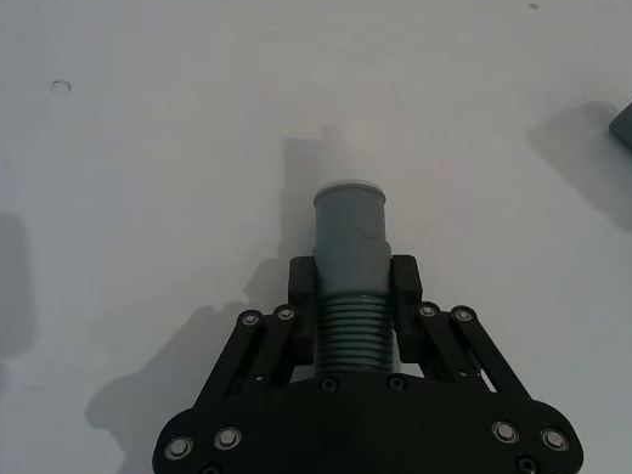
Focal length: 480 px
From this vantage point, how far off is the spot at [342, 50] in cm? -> 20.3
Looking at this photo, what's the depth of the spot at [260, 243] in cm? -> 16.0
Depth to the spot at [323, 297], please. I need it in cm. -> 15.3
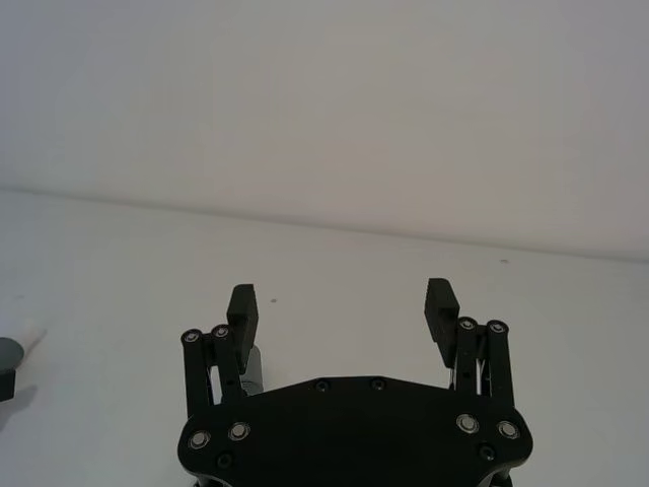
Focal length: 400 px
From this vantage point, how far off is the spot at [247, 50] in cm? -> 42.3
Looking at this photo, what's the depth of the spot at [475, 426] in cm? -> 10.4
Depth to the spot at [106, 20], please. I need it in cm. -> 44.3
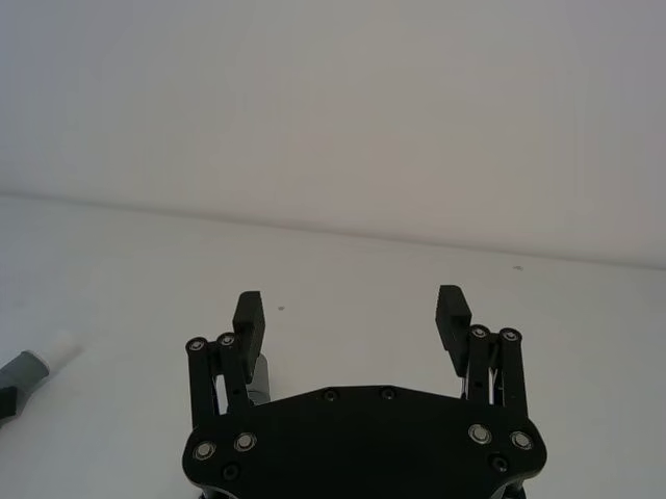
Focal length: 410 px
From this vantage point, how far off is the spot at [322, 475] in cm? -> 9.5
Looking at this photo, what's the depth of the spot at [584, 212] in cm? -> 43.9
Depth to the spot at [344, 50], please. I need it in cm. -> 40.2
